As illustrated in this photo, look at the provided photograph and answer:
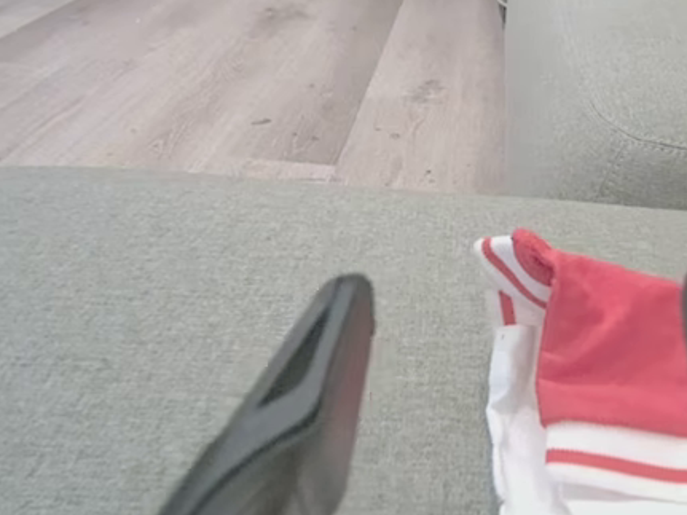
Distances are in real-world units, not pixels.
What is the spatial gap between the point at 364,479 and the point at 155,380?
0.244 ft

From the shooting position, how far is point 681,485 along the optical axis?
171mm

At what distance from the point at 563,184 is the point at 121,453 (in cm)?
43.3

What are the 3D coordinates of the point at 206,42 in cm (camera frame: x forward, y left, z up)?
(170.0, 27.5, 44.7)

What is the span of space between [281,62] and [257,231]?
134.6 centimetres

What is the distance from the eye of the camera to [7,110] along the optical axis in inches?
53.80

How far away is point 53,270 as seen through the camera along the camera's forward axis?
1.002 ft

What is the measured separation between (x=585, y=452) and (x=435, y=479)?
4.1 centimetres

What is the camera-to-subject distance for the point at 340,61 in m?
1.636

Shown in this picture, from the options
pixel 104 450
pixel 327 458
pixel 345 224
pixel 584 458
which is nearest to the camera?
pixel 327 458

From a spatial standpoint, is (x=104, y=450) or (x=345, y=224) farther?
(x=345, y=224)

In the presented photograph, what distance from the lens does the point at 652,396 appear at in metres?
0.186

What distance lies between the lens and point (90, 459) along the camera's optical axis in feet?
0.714

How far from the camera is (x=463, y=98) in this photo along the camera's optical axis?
4.874ft

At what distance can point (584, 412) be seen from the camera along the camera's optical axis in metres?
0.185

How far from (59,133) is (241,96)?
30.8cm

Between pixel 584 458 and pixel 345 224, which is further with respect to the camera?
pixel 345 224

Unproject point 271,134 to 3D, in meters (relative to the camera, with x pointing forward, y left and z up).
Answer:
(1.311, 0.110, 0.199)

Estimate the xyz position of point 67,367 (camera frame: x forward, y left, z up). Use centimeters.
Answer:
(25.2, 7.9, -3.2)

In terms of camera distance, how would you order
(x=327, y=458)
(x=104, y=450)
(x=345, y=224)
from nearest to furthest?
(x=327, y=458), (x=104, y=450), (x=345, y=224)

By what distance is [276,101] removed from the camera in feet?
4.701

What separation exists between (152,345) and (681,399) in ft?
0.524
